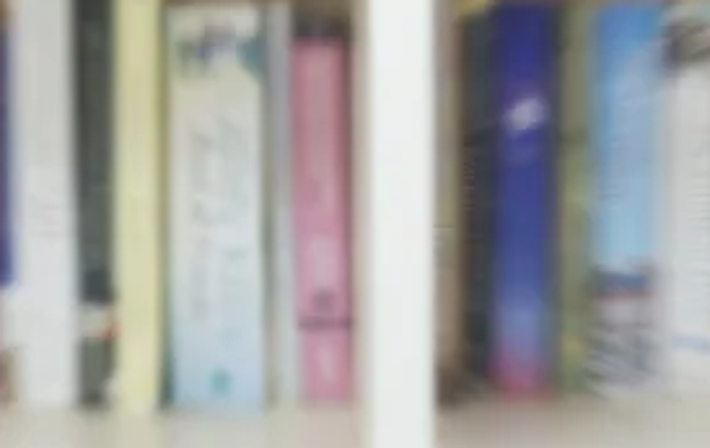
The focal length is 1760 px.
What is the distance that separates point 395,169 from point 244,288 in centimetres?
22

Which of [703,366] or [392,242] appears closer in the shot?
[392,242]

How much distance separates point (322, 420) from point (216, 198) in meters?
0.13

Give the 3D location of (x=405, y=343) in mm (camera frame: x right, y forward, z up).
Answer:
(21, 731, -49)

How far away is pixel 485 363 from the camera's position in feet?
3.20

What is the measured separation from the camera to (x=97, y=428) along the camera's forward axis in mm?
914

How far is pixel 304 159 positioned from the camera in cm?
93

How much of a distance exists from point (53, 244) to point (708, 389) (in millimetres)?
364

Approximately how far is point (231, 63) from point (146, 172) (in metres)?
0.07

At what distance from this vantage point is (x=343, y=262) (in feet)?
3.07

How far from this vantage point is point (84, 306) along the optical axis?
0.93m

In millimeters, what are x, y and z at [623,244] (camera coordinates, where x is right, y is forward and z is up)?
(145, 961, -11)

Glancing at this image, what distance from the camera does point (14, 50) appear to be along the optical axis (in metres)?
0.92

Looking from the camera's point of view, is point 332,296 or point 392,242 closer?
point 392,242

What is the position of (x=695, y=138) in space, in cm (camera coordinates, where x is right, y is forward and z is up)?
(18, 96, 5)

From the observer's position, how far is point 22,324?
931 mm

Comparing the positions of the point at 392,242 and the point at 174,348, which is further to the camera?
the point at 174,348

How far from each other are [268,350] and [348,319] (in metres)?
0.05

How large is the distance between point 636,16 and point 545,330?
0.58 ft

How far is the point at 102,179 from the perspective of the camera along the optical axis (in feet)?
3.03

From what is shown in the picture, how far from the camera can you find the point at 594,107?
3.16 feet
